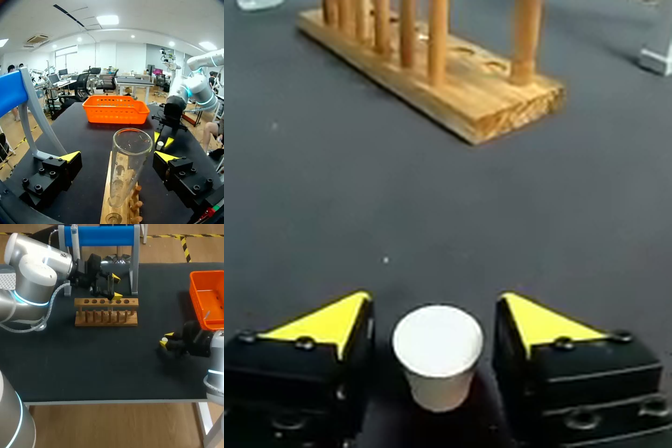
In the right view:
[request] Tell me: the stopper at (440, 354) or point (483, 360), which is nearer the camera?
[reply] stopper at (440, 354)
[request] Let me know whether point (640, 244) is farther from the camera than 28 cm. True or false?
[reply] False.
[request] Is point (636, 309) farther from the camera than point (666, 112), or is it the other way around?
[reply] point (666, 112)
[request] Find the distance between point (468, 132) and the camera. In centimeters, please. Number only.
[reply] 21.8
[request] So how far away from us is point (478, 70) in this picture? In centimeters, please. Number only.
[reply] 25.6
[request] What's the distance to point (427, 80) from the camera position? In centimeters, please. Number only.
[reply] 24.3
